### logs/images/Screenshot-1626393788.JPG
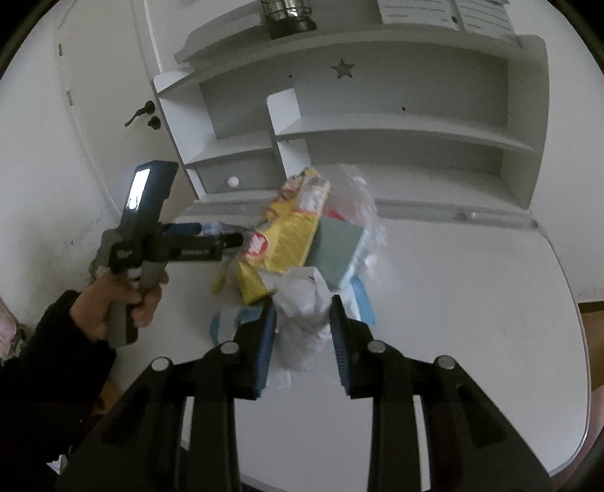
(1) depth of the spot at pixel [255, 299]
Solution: approx. 21.1 centimetres
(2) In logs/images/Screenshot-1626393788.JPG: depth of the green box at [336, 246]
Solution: approx. 20.3 centimetres
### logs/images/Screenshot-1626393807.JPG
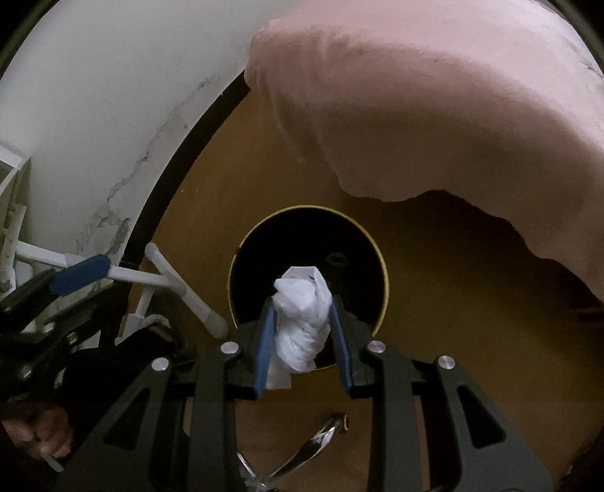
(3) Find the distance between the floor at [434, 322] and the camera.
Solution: approx. 43.8 centimetres
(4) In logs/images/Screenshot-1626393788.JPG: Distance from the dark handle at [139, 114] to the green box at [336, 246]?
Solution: approx. 79.4 centimetres
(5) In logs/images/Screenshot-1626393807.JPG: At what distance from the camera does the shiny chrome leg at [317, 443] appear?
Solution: approx. 37.7 centimetres
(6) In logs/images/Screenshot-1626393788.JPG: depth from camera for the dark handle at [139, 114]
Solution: approx. 52.7 centimetres
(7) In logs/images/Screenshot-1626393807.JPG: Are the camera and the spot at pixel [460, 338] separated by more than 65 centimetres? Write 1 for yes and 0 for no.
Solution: 0
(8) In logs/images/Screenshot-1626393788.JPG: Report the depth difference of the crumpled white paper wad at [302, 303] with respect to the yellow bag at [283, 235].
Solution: approx. -10.3 centimetres
